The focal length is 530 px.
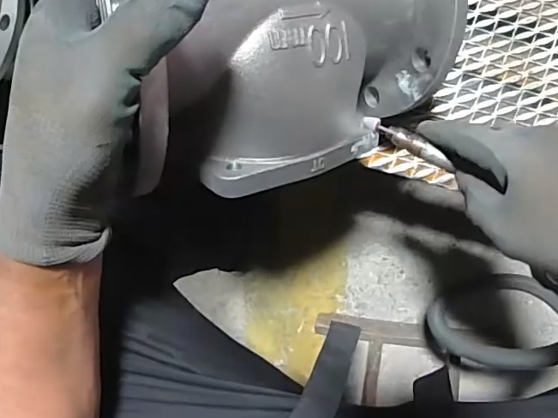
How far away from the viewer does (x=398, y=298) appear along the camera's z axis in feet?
2.414

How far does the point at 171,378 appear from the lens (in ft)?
1.184

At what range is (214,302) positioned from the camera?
80.1 cm

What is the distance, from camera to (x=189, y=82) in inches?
11.96

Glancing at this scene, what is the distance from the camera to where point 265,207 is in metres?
0.727

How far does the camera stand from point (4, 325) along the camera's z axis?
0.240 meters

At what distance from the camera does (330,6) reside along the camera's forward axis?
0.328m

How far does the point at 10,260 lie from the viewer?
23.0 cm

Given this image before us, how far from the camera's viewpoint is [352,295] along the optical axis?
2.466 feet
